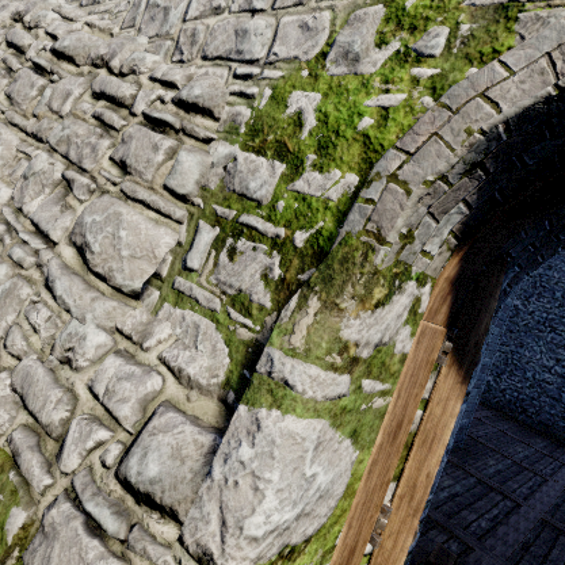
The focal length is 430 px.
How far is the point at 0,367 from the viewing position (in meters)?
3.42

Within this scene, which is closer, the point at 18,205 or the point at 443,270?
the point at 443,270

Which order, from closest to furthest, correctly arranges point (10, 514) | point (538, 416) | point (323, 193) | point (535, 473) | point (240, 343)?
point (323, 193)
point (240, 343)
point (10, 514)
point (535, 473)
point (538, 416)

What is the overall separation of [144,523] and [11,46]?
6017mm

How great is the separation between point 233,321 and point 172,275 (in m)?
0.75

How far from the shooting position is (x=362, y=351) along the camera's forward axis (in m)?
2.15

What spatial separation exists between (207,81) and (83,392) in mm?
2394

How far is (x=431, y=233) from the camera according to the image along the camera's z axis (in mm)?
2187

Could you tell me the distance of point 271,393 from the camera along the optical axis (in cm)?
208

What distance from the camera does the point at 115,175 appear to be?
357cm

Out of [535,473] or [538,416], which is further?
[538,416]

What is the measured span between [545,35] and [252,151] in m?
1.82

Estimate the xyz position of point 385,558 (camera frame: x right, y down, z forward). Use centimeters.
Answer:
(68, 175, 294)

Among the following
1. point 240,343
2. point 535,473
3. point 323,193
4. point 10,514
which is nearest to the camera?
point 323,193

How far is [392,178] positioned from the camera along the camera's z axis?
2.01m

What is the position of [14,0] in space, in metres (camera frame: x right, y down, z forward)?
(-4.36, -4.63, 6.97)

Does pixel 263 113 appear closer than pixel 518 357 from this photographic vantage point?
Yes

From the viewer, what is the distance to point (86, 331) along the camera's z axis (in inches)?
124

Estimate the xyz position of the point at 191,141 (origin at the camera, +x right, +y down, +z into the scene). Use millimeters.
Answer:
(-685, -1092, 3283)

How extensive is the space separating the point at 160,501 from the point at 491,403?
1857cm

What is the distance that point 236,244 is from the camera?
2816 mm

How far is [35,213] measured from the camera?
12.8ft

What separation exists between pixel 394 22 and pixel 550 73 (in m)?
1.07
